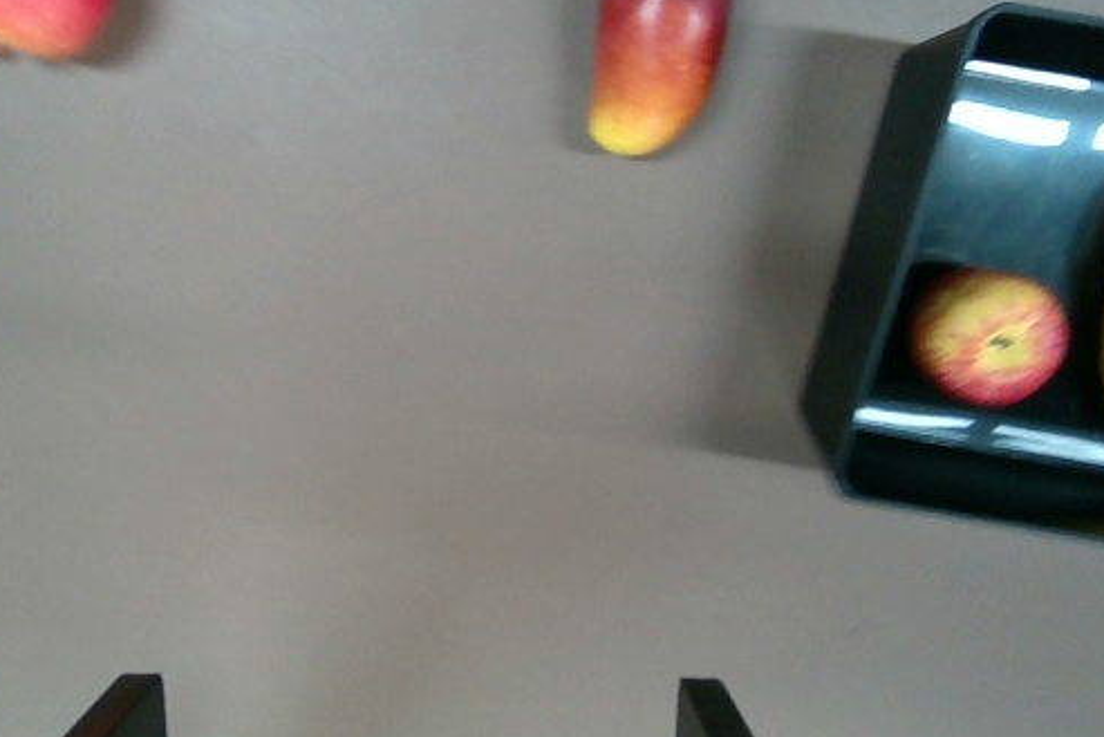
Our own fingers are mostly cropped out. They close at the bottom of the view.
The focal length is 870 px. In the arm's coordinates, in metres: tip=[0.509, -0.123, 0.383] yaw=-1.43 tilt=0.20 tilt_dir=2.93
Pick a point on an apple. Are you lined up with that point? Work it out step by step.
Apple: pixel (988, 328)
Going straight down, the gripper lands at: (501, 323)
Error right in the picture ≈ 0.258 m
Error up in the picture ≈ 0.010 m
Picture right, in the arm's axes = (cos(yaw), sin(yaw)) = (cos(-1.43), sin(-1.43)) = (0.140, -0.990)
Picture up, in the arm's axes = (-sin(yaw), cos(yaw)) = (0.990, 0.140)
Move = error right × picture right + error up × picture up = 0.258 × (0.140, -0.990) + 0.010 × (0.990, 0.140) = (0.046, -0.254) m
New position = tip + move = (0.509, -0.123) + (0.046, -0.254) = (0.555, -0.377) m
Length of the move = √(0.046² + (-0.254)²) = 0.258 m
Lined up (within 0.02 m)? 0.258 ≥ 0.02, so no
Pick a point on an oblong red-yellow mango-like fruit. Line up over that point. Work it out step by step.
Oblong red-yellow mango-like fruit: pixel (663, 14)
Going straight down, the gripper lands at: (501, 323)
Error right in the picture ≈ 0.084 m
Error up in the picture ≈ 0.167 m
Picture right, in the arm's axes = (cos(yaw), sin(yaw)) = (cos(-1.43), sin(-1.43)) = (0.140, -0.990)
Picture up, in the arm's axes = (-sin(yaw), cos(yaw)) = (0.990, 0.140)
Move = error right × picture right + error up × picture up = 0.084 × (0.140, -0.990) + 0.167 × (0.990, 0.140) = (0.177, -0.060) m
New position = tip + move = (0.509, -0.123) + (0.177, -0.060) = (0.686, -0.183) m
Length of the move = √(0.177² + (-0.060)²) = 0.187 m
Lined up already (within 0.02 m)? 0.187 ≥ 0.02, so no
